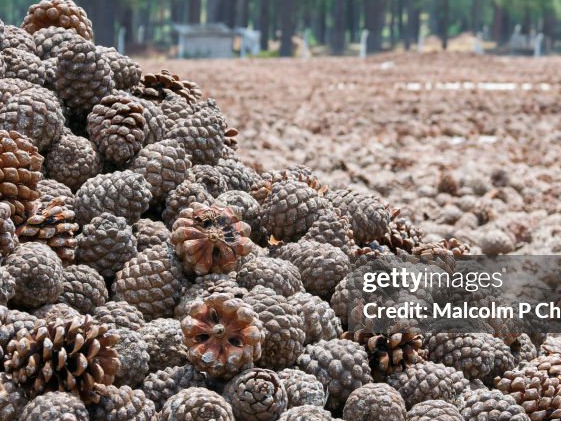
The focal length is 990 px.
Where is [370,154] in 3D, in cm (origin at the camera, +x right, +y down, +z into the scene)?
(70, -44, 772)

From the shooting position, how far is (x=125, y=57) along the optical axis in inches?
127

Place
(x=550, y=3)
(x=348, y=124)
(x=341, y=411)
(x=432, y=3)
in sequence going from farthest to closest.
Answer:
(x=432, y=3) → (x=550, y=3) → (x=348, y=124) → (x=341, y=411)

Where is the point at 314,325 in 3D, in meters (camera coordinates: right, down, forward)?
(0.09, 0.30, 2.58)

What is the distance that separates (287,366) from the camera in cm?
248

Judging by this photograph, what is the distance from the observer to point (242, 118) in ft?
33.0

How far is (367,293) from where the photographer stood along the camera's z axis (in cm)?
274

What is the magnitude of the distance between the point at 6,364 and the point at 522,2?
44.6 m

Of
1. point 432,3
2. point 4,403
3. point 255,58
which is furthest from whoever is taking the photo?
point 432,3

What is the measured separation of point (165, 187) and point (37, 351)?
83 centimetres

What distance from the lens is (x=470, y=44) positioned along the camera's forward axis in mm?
52157

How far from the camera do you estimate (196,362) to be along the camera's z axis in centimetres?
232

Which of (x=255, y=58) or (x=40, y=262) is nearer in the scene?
(x=40, y=262)

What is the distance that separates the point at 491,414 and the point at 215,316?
74 centimetres

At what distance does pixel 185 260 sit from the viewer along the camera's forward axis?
103 inches

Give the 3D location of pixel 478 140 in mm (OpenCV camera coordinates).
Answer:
(1796, -637, 9065)

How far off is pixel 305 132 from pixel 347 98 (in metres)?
3.87

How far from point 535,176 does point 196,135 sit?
180 inches

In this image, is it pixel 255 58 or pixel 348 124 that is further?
pixel 255 58

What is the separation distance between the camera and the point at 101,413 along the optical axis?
2168mm

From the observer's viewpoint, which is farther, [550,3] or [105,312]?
[550,3]

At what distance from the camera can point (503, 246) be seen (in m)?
5.07

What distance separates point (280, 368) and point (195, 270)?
13.8 inches
